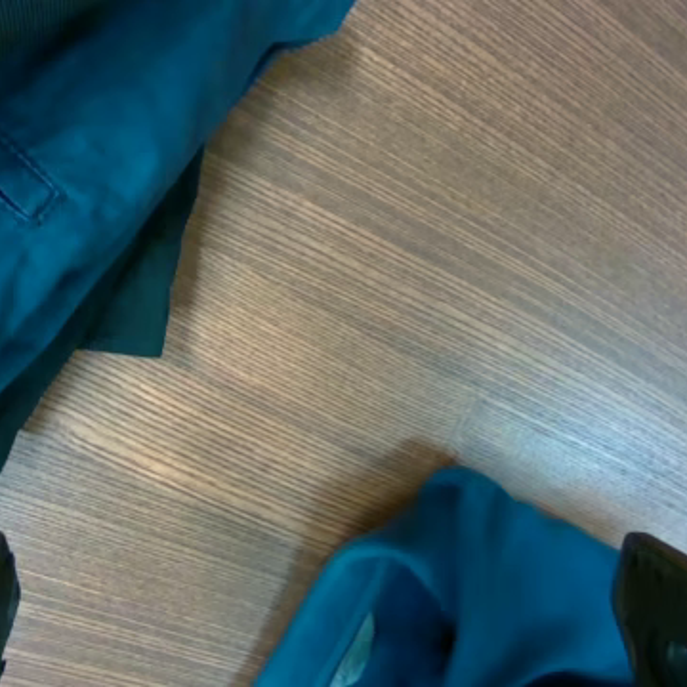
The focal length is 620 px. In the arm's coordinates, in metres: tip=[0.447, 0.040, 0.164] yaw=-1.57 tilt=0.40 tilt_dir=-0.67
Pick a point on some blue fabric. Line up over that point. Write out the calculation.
Blue fabric: pixel (478, 579)
Spot straight below the gripper: (213, 363)
Gap right in the image ≈ 0.114 m
Gap up in the image ≈ -0.097 m
Image right, in the arm's axes = (cos(yaw), sin(yaw)) = (cos(-1.57), sin(-1.57)) = (0.001, -1.000)
Image up, in the arm's axes = (-sin(yaw), cos(yaw)) = (1.000, 0.001)
Move = gap right × image right + gap up × image up = 0.114 × (0.001, -1.000) + (-0.097) × (1.000, 0.001) = (-0.097, -0.114) m
Goal = tip + move = (0.447, 0.040) + (-0.097, -0.114) = (0.350, -0.074) m
Distance to move = √((-0.097)² + (-0.114)²) = 0.150 m
Lined up before moving (within 0.02 m)? 0.150 ≥ 0.02, so no
